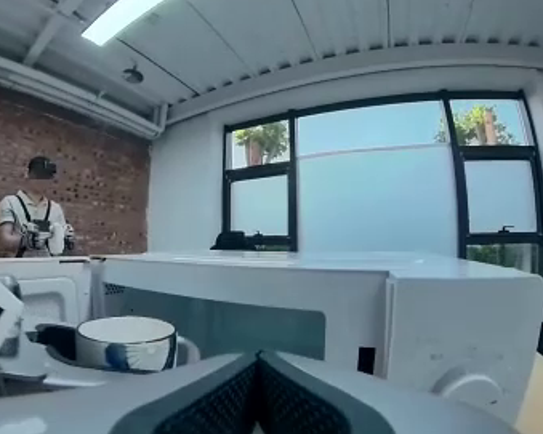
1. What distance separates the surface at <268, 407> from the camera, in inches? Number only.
3.5
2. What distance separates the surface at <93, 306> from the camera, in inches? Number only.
9.8
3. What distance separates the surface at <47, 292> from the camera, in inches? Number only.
7.9
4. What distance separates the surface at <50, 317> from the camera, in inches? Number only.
7.7
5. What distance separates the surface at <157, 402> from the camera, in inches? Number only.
2.3
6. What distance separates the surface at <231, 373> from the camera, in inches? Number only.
3.2
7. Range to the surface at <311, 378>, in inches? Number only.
3.1
